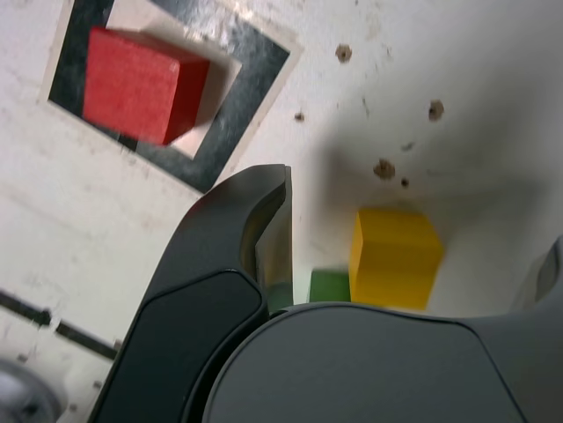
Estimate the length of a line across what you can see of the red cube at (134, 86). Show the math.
True size: about 5.8 cm
Endpoints: (85, 80), (204, 95)
Size in the image = sqrt((204 - 85)^2 + (95 - 80)^2) = 120 px
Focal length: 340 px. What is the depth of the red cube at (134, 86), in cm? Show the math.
Depth = focal length * true size / size in the image = 340 * 5.8 / 120 = 16.4 cm
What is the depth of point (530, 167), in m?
0.18
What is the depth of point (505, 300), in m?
0.22
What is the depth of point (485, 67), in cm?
16.6
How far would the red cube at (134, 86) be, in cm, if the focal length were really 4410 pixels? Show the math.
Depth = focal length * true size / size in the image = 4410 * 5.8 / 120 = 213.2 cm
